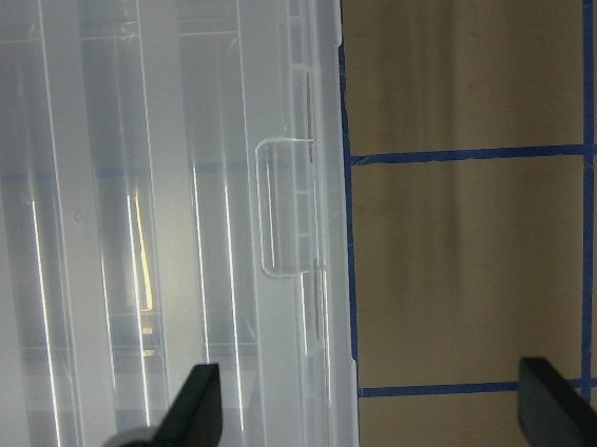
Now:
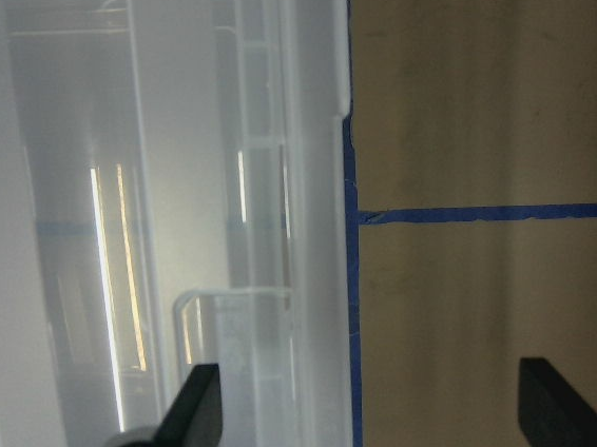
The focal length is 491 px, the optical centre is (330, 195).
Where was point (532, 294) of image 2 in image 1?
[473, 213]
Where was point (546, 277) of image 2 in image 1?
[483, 201]
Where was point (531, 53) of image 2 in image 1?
[463, 45]
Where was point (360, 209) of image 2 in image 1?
[351, 154]
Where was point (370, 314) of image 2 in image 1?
[360, 230]
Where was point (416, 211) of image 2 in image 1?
[390, 155]
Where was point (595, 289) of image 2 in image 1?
[517, 209]
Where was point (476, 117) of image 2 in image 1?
[429, 89]
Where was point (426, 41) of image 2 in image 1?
[393, 39]
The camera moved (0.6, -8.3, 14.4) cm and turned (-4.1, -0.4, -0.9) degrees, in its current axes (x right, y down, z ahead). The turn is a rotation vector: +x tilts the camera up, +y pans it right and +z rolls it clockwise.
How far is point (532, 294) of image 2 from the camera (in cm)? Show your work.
In image 1: (473, 213)
Lens distortion: small
With the camera's turn undone = (473, 213) rotated by (4.1, 0.4, 0.9) degrees = (477, 180)
Parallax in y = 180 - 294 = -114 px
Pixels from centre = 180 - 195 = -15 px
Depth = (focal length * move down - pixels from centre * move ahead) / parallax = (491 * (-8.3) - (-15) * 14.4) / (-114) = (-4075.3 - (-216)) / (-114) = -3859.3 / (-114) = 33.9 cm
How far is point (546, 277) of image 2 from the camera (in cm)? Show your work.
In image 1: (483, 201)
Lens distortion: small
With the camera's turn undone = (483, 201) rotated by (4.1, 0.4, 0.9) degrees = (487, 168)
Parallax in y = 168 - 277 = -109 px
Pixels from centre = 168 - 195 = -27 px
Depth = (focal length * move down - pixels from centre * move ahead) / parallax = (491 * (-8.3) - (-27) * 14.4) / (-109) = (-4075.3 - (-388.8)) / (-109) = -3686.5 / (-109) = 33.8 cm
